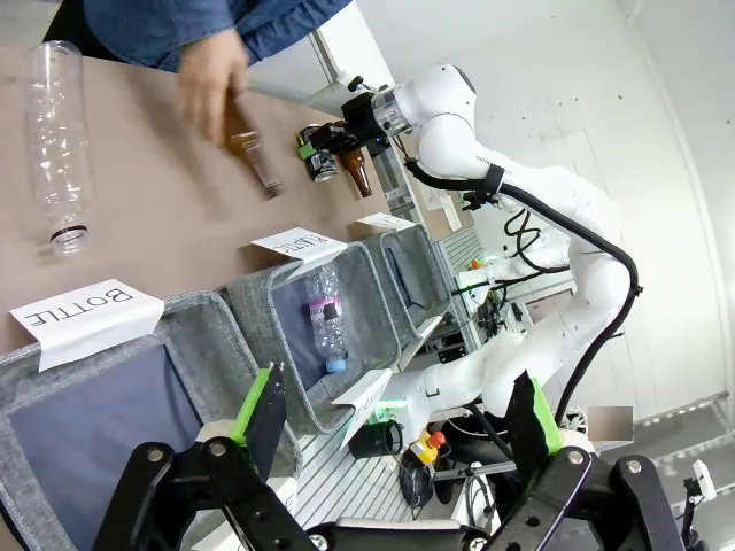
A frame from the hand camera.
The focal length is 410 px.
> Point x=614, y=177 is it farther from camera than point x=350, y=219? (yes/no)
yes
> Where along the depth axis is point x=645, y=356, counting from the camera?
~3.96 metres
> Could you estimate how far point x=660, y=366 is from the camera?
~3.93 metres
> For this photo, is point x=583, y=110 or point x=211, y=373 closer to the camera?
point x=211, y=373
